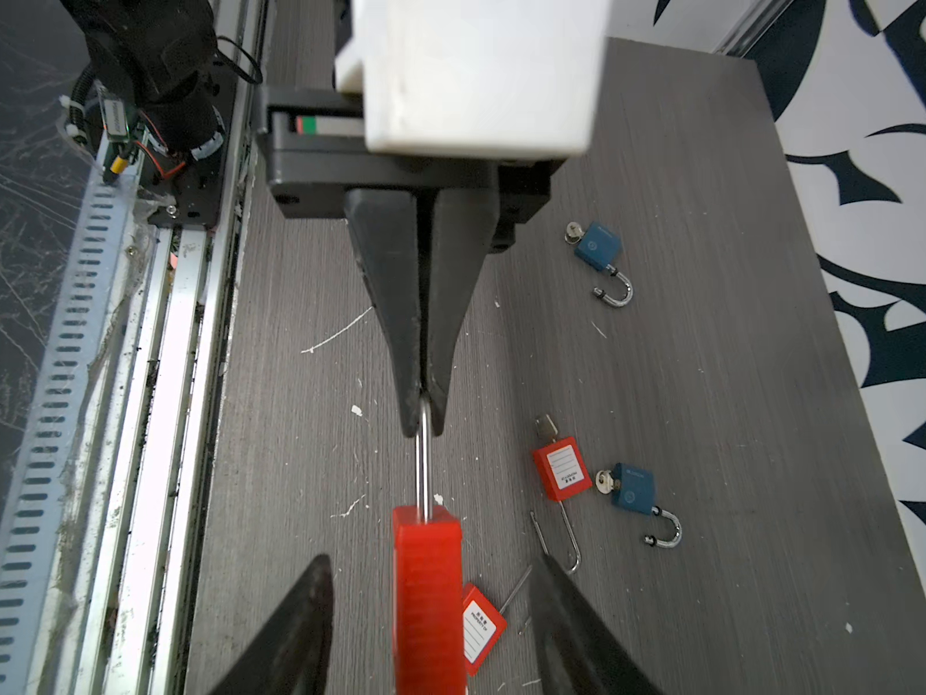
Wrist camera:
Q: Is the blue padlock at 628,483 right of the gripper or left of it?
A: right
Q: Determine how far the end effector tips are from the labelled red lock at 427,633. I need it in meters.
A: 0.034
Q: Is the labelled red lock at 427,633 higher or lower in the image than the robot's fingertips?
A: lower
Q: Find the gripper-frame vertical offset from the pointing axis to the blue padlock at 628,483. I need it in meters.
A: 0.185 down
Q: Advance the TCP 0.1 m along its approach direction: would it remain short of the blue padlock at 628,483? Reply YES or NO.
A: YES
